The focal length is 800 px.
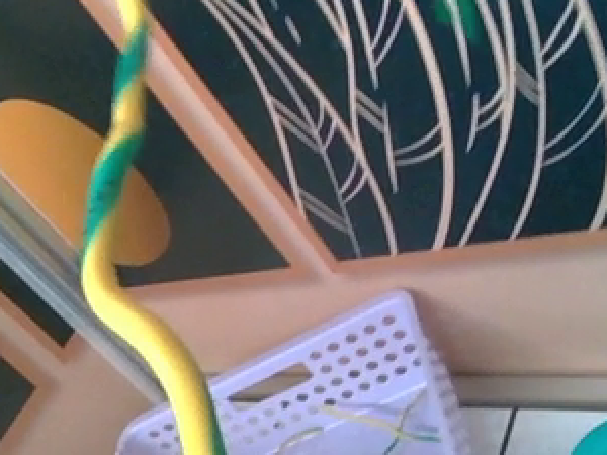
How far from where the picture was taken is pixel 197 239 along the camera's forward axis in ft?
2.018

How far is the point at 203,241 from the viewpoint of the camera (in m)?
0.614

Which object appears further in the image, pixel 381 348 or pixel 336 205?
pixel 381 348

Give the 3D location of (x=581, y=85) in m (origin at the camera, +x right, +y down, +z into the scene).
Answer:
(0.129, -0.065, 0.396)

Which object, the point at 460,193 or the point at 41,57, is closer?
the point at 460,193

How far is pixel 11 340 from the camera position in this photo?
2.230ft

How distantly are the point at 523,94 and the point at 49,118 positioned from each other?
0.334 m

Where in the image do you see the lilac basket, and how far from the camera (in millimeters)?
[371, 344], 571 millimeters

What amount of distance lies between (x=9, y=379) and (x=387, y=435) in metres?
0.334

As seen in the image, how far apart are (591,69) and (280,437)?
35.8 centimetres

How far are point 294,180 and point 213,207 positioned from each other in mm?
81

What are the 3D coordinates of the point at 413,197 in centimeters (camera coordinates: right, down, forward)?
(6.5, -1.7, 49.2)

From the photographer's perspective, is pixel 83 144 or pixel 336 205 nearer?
pixel 336 205

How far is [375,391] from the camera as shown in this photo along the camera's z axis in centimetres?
59.1

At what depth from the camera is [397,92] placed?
1.441ft

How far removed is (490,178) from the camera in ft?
1.505

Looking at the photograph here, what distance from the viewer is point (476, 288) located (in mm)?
530

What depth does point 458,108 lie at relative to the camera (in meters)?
0.433

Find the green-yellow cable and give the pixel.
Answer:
(92, 257)
